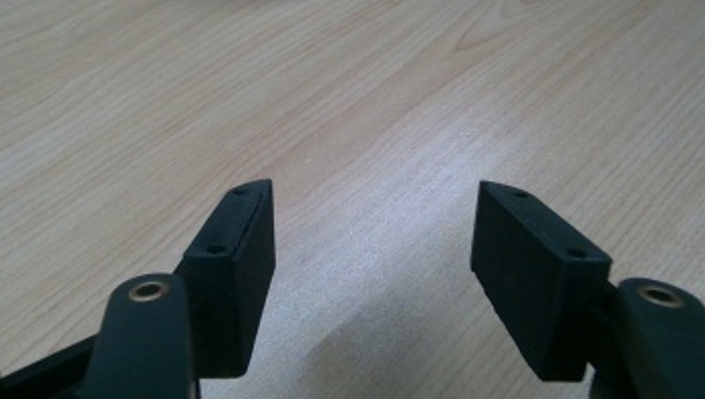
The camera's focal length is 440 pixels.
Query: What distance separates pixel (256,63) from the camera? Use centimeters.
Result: About 19.9 centimeters
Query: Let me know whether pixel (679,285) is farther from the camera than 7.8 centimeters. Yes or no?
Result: Yes
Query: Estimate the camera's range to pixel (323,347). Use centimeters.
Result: About 12.2 centimeters
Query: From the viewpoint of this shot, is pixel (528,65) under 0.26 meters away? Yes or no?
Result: Yes
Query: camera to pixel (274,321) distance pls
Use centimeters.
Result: About 12.8 centimeters
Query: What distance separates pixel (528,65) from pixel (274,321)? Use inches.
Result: About 5.5 inches
